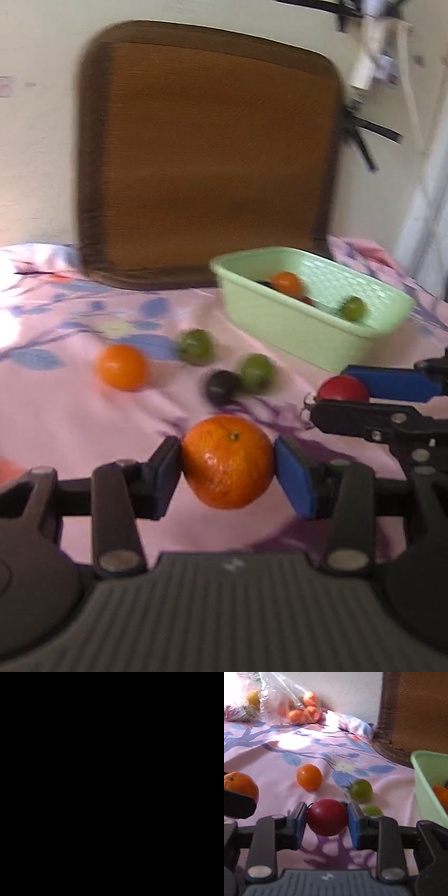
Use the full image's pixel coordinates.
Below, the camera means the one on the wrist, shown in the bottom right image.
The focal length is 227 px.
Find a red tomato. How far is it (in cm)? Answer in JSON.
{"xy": [327, 817], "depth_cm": 12.8}
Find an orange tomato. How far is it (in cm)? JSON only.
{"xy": [309, 777], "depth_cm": 25.6}
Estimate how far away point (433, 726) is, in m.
0.40
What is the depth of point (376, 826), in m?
0.10
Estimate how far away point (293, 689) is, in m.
0.47
